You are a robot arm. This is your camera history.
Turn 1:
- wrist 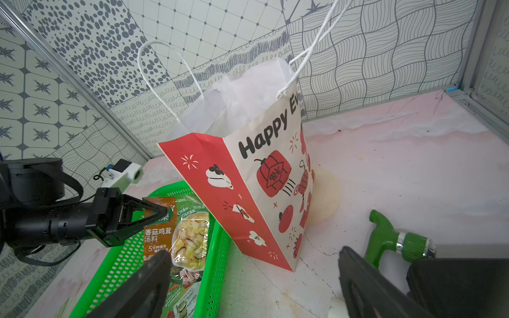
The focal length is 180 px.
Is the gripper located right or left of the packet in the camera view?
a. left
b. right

b. right

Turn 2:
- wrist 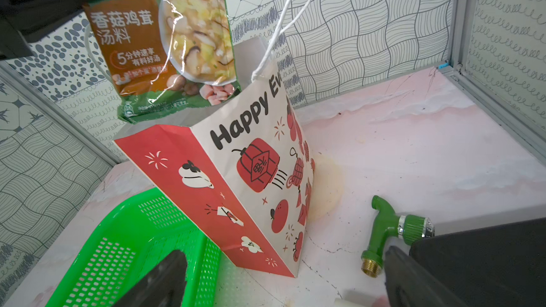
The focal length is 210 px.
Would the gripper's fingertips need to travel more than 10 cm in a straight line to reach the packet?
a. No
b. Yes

b. Yes

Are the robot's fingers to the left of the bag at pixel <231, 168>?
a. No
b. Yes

a. No

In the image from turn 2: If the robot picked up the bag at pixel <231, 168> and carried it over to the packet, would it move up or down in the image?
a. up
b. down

a. up

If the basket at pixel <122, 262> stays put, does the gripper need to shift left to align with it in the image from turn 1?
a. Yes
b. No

a. Yes

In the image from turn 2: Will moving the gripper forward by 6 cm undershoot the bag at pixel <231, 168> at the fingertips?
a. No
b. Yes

b. Yes

